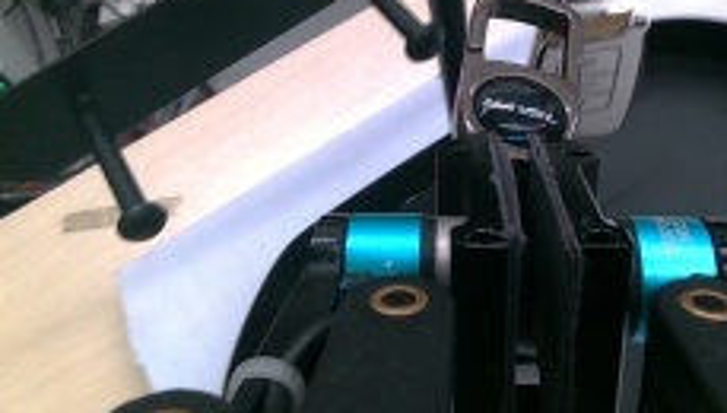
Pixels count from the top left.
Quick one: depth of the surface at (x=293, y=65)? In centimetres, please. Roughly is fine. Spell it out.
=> forty-two centimetres
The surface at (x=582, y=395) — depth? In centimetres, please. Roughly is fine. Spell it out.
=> eight centimetres
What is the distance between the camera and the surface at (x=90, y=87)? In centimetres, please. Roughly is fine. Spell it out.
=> sixteen centimetres
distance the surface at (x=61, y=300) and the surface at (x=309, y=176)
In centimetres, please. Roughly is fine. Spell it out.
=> fourteen centimetres
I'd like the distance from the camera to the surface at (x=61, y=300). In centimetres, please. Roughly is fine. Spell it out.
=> thirty-eight centimetres
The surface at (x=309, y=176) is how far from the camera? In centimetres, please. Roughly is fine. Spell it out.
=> thirty-six centimetres
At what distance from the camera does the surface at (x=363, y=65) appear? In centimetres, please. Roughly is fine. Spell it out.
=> forty centimetres
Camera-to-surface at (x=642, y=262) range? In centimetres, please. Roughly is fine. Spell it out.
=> eight centimetres
